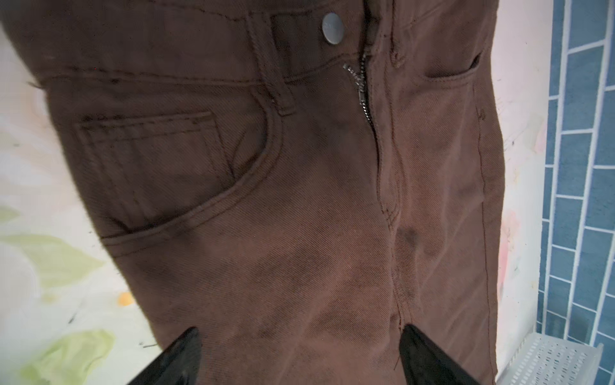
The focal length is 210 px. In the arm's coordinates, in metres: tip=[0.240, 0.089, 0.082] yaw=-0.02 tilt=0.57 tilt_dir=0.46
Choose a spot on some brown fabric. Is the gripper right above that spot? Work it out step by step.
Brown fabric: at (295, 229)
Where the gripper would land: (254, 273)
Error right in the image: about 0.030 m
Error up in the image: about 0.025 m
Image right, in the arm's axes = (cos(yaw), sin(yaw)) = (cos(-0.02), sin(-0.02)) = (1.000, -0.020)
Image up, in the arm's axes = (-sin(yaw), cos(yaw)) = (0.020, 1.000)
Move = error right * image right + error up * image up = 0.030 * (1.000, -0.020) + 0.025 * (0.020, 1.000) = (0.030, 0.024) m
Goal = tip + move = (0.240, 0.089) + (0.030, 0.024) = (0.270, 0.113) m
Length of the move = sqrt(0.030^2 + 0.024^2) = 0.038 m
Lined up (within 0.02 m)? 0.038 >= 0.02, so no
